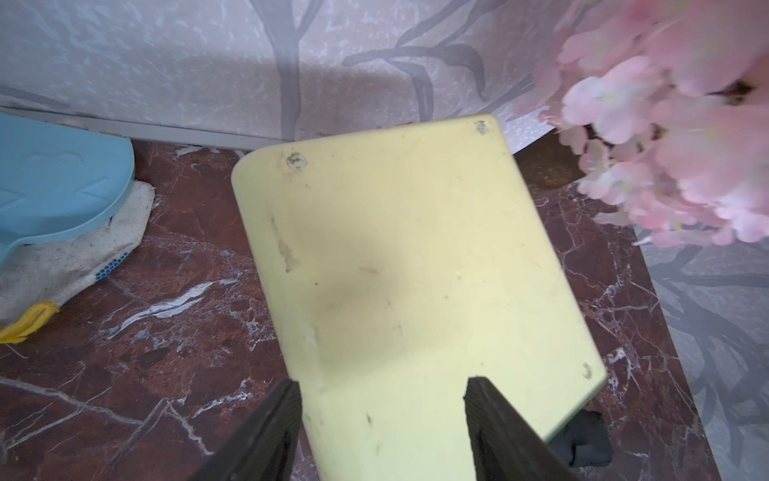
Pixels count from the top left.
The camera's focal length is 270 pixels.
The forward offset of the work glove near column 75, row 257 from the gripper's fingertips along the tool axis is 0.17 metres.
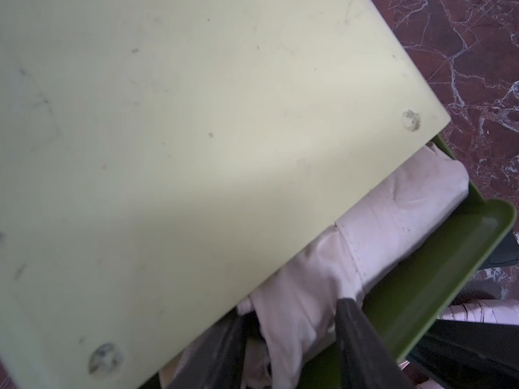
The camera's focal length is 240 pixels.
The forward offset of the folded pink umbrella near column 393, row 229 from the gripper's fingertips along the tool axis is 0.03 metres.
